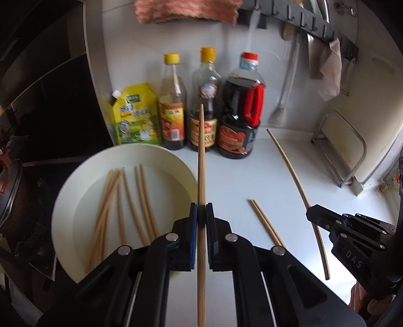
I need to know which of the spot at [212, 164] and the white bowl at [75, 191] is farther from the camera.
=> The spot at [212, 164] is the more distant one.
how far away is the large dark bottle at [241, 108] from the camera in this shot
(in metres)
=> The large dark bottle at [241, 108] sits about 0.312 metres away.
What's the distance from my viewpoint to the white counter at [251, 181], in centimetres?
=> 35.2 centimetres.
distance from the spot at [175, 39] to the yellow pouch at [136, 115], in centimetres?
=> They're about 22.3 centimetres apart.
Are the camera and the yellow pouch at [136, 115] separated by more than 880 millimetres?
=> No
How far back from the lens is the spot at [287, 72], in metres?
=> 0.313 metres, roughly.
